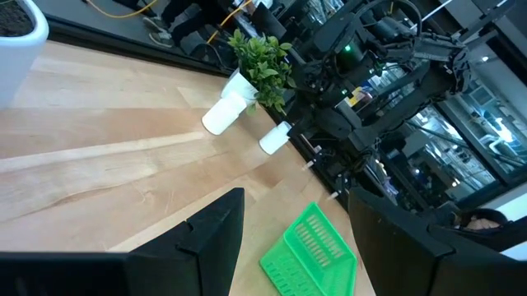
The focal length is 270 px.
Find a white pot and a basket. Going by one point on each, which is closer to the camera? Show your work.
White pot: pixel (275, 139), depth: about 57.3 cm
Basket: pixel (310, 252), depth: about 40.8 cm
Compare the depths: 40.8 < 57.3
Closer: basket
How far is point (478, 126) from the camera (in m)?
2.668
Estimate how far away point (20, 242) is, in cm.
16.9
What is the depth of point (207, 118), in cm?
44.6
